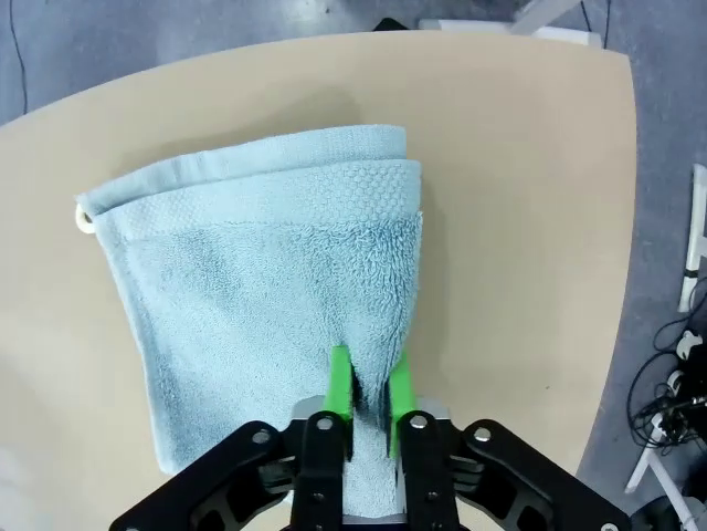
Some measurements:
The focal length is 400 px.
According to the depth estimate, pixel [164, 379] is 0.187 meters from the camera.
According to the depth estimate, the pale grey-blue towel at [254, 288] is 0.165 meters from the camera.
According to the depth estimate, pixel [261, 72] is 0.166 meters from the camera.
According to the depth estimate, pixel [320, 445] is 0.096 meters from the camera.
